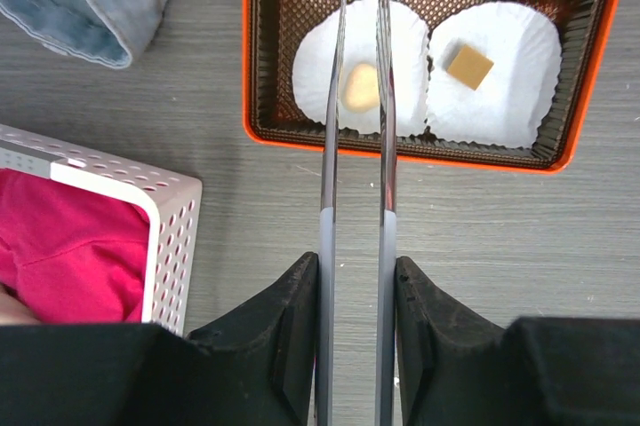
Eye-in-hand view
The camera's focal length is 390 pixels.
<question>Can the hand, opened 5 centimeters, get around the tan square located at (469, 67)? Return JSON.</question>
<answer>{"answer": true}</answer>
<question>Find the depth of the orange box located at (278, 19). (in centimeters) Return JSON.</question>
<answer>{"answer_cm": 25.2}</answer>
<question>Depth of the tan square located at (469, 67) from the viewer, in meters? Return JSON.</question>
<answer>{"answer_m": 0.248}</answer>
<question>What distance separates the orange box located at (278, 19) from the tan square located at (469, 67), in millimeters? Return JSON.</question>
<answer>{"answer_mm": 129}</answer>
